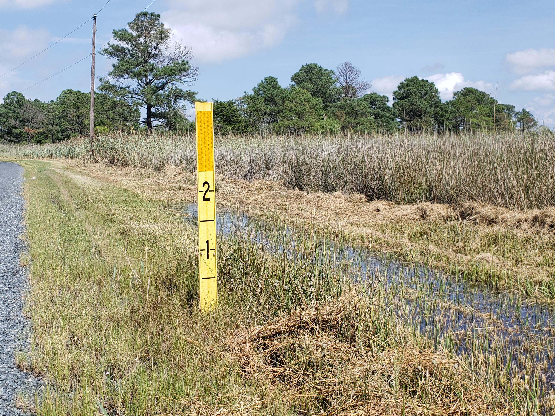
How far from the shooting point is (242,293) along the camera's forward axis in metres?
3.93

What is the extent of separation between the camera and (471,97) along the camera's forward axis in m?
68.5

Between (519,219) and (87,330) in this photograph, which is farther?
(519,219)

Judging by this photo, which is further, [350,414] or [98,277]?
[98,277]

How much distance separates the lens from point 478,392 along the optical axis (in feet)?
8.32

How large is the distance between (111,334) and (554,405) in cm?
266

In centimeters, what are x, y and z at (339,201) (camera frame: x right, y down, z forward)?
(138, -14, 1067)

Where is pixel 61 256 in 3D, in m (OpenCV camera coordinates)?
(-2.46, 0.55, 5.12)

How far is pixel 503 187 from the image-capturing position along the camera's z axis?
8269mm

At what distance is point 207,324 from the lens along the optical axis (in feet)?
11.3

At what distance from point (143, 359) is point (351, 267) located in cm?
232

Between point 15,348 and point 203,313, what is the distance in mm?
1321

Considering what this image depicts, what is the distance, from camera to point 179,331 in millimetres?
3236

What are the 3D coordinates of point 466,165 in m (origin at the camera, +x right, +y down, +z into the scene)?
(3.50, -0.80, 9.02)

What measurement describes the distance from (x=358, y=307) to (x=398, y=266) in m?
2.45

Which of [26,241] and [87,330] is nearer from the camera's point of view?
[87,330]

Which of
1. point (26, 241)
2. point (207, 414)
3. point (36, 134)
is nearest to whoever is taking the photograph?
point (207, 414)

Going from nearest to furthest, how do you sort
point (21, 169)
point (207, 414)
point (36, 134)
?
point (207, 414)
point (21, 169)
point (36, 134)

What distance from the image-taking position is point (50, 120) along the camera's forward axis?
6624 cm

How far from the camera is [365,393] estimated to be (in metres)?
2.52

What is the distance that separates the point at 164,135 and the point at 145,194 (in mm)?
13971

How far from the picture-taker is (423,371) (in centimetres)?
266

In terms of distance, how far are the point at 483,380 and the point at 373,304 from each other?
2.93 ft
